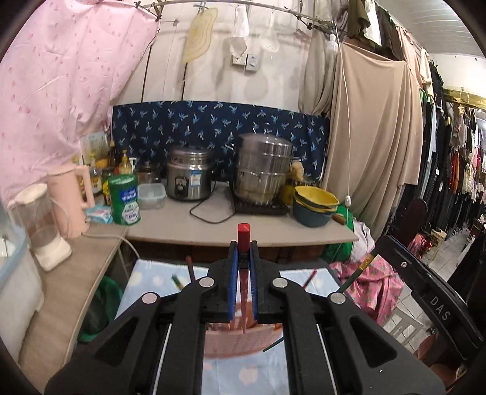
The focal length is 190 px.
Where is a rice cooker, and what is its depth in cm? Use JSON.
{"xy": [189, 176], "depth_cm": 86.0}
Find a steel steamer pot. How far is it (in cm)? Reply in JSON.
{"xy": [262, 170], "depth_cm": 82.3}
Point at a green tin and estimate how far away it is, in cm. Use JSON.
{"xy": [124, 199], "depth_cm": 59.9}
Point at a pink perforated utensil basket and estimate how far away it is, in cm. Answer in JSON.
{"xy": [240, 343], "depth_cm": 27.0}
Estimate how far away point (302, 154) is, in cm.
114.6
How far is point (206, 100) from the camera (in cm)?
108.0
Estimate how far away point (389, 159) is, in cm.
101.3
